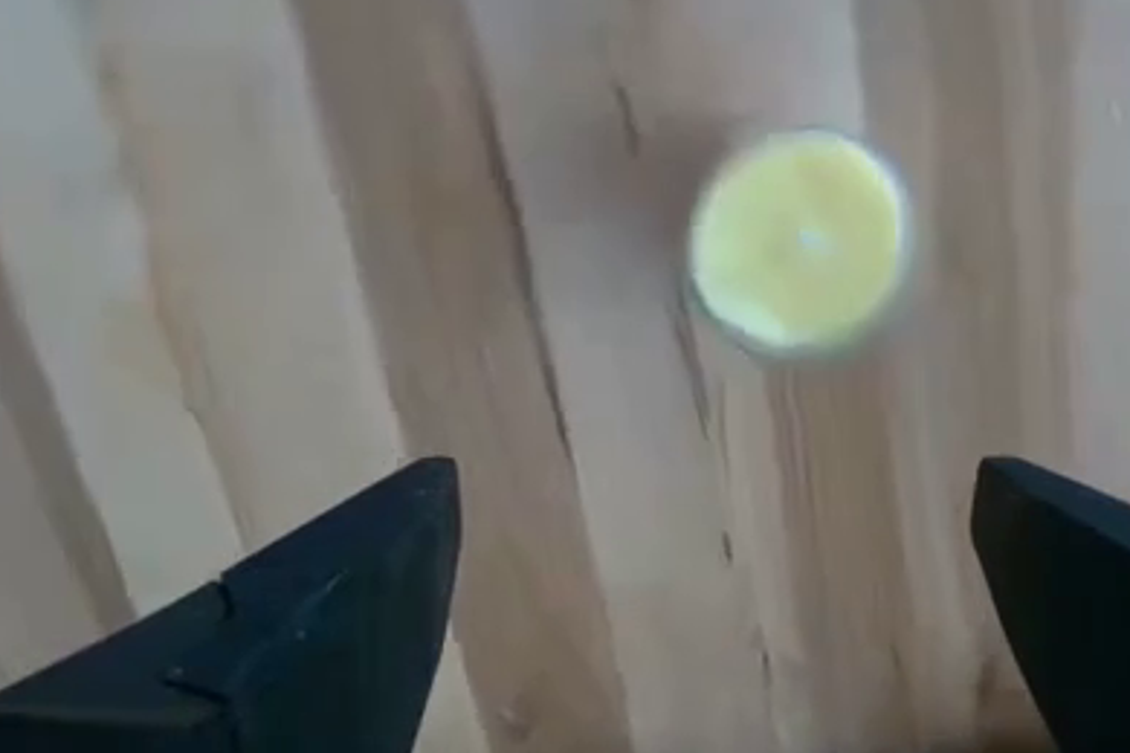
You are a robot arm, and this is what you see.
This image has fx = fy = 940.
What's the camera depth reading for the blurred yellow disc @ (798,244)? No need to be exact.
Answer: 20 cm.
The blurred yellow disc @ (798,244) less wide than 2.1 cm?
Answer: No.
